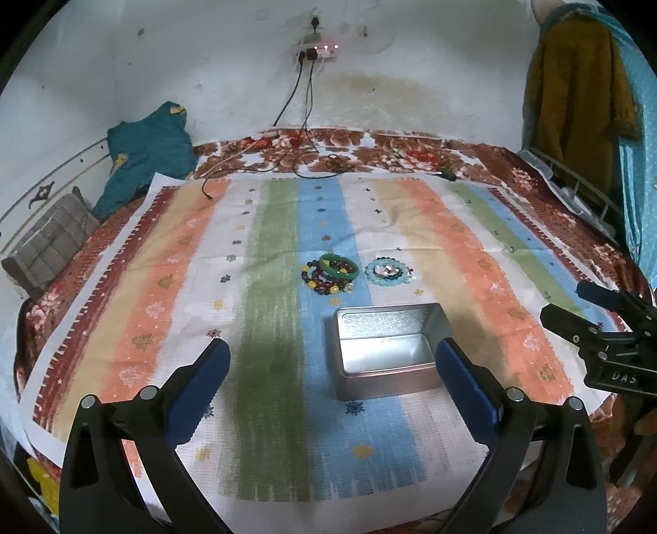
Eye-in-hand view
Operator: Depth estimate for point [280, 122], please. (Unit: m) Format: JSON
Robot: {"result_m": 0.940}
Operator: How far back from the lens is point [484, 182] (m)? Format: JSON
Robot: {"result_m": 0.863}
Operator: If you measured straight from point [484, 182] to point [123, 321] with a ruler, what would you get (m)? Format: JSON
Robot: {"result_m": 1.216}
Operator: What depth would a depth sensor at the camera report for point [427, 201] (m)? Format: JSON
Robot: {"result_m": 0.676}
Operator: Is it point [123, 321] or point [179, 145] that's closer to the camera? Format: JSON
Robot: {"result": "point [123, 321]"}
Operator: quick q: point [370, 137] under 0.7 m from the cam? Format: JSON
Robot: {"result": false}
